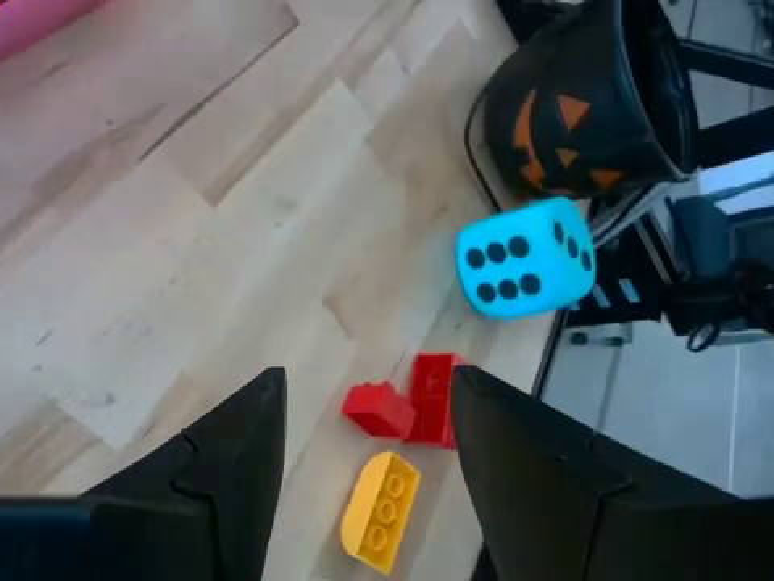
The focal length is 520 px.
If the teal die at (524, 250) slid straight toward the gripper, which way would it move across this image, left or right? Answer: left
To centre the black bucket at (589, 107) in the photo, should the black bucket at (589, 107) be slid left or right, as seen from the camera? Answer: left
